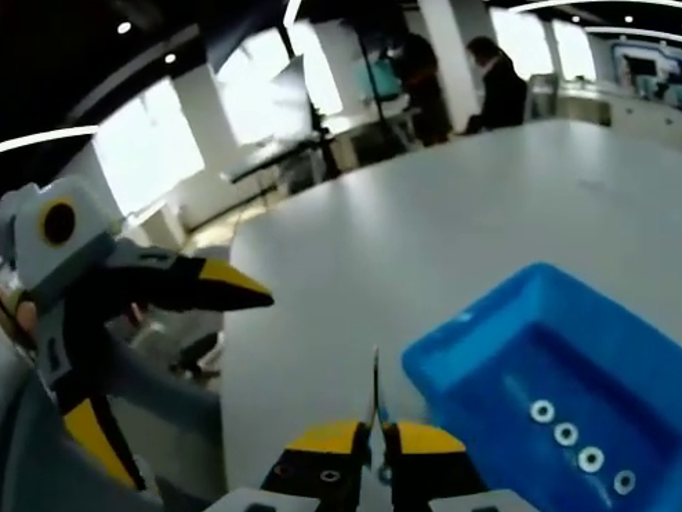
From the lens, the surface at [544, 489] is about 0.3 feet away.
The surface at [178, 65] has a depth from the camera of 10.2 feet.
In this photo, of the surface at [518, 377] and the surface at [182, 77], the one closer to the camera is the surface at [518, 377].
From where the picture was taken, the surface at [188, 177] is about 12.8 feet away.
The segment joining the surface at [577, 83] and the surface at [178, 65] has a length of 19.8 feet.
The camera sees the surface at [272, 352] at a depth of 0.9 feet.
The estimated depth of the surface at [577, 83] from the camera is 9.5 feet.
